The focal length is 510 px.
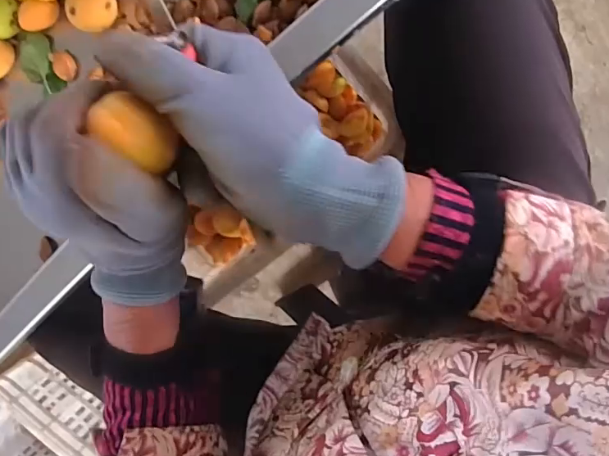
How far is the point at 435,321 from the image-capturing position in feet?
0.840

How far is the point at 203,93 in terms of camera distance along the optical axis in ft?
0.614

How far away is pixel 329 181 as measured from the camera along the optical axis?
0.194 metres

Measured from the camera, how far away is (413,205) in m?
0.203

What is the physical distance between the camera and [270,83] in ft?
0.685

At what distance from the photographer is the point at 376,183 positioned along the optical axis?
0.197m

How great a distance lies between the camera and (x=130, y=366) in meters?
0.266

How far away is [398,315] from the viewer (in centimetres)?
28.1

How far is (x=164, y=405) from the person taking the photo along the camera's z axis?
0.881 feet
